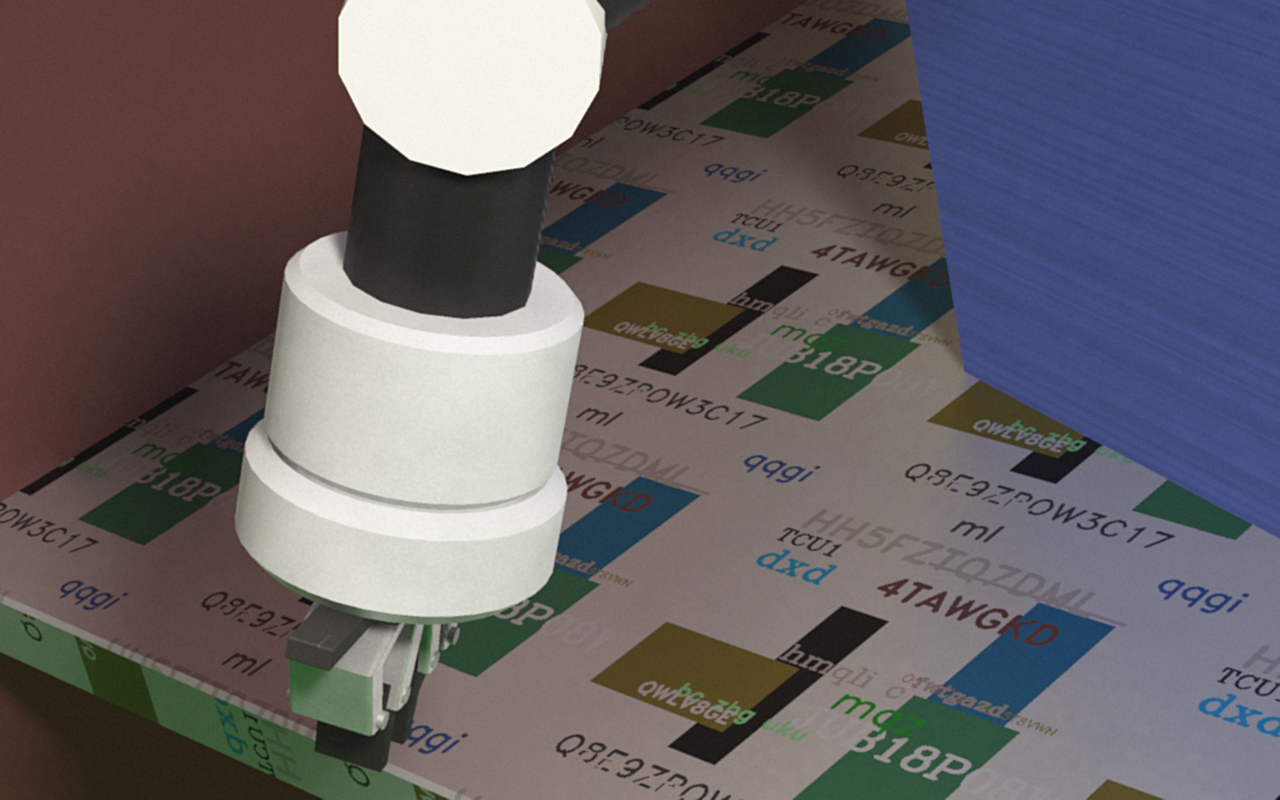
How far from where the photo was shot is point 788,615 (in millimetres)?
1009

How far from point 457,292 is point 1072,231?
36.9 cm

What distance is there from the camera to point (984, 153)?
3.451ft

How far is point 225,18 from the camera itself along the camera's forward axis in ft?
3.966

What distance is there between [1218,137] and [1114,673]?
167 millimetres

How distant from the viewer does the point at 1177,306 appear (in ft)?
3.245

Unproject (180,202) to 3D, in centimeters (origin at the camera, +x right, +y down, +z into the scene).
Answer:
(-18.1, -7.8, 121.2)

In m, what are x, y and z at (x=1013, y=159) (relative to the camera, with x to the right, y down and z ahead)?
(0.126, -0.081, 1.038)

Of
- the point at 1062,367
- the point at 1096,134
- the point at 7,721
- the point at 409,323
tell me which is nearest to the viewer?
the point at 409,323

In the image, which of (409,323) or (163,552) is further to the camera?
(163,552)

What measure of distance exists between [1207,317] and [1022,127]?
96mm

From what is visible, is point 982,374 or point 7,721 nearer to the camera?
point 982,374

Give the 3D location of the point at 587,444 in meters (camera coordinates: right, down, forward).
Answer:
(-0.019, 0.016, 1.132)

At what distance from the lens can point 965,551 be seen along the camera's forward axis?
1.022 meters

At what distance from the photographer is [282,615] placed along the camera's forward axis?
1.069m

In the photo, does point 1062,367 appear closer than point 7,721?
Yes

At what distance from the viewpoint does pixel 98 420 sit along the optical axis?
3.956ft

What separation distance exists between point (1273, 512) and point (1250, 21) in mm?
176

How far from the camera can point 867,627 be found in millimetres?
994

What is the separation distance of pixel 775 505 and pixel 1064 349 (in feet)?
0.372

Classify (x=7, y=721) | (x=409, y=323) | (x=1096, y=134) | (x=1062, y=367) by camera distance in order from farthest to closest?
(x=7, y=721) > (x=1062, y=367) > (x=1096, y=134) > (x=409, y=323)

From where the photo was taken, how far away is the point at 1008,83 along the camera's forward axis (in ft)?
3.349

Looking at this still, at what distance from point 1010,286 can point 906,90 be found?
0.294 metres
